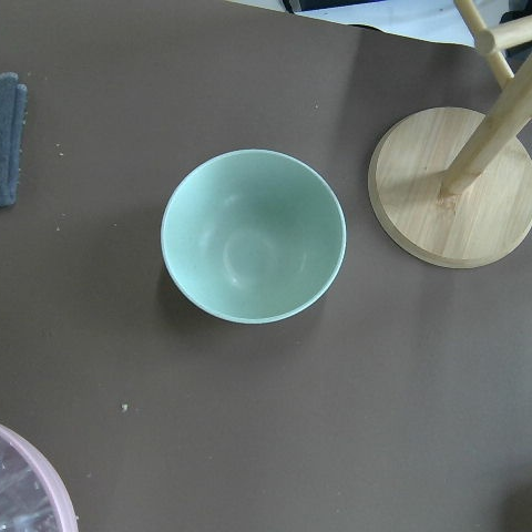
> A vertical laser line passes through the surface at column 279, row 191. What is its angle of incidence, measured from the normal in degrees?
56 degrees.
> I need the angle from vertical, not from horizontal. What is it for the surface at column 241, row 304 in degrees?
32 degrees.
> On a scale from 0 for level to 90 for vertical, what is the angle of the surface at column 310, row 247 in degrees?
52 degrees.
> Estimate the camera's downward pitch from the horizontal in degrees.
74 degrees.
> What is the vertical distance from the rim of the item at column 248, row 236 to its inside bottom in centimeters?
5.0 centimeters.
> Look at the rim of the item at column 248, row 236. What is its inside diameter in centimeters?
12.4 centimeters.
